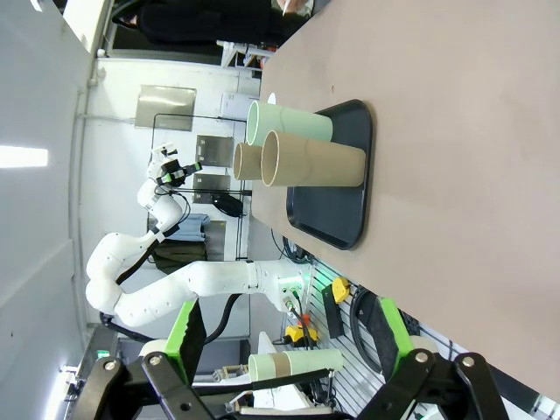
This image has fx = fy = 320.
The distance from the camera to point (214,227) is 427.1 cm.
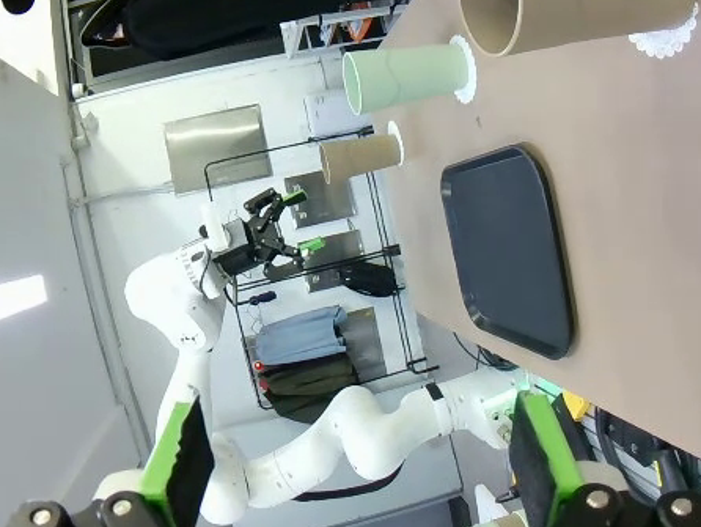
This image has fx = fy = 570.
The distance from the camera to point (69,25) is 411.4 cm.
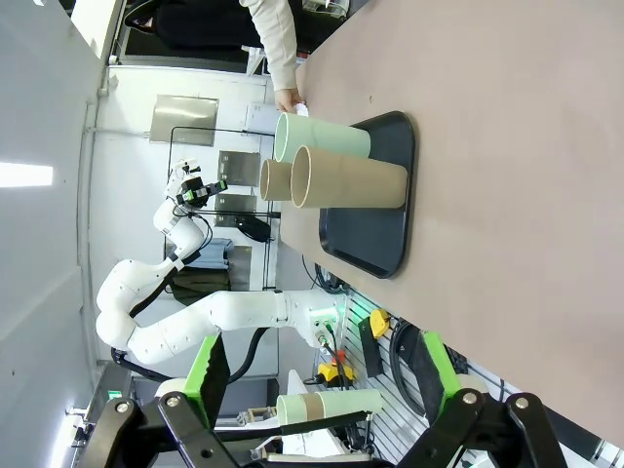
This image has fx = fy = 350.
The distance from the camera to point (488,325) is 34.6 cm.
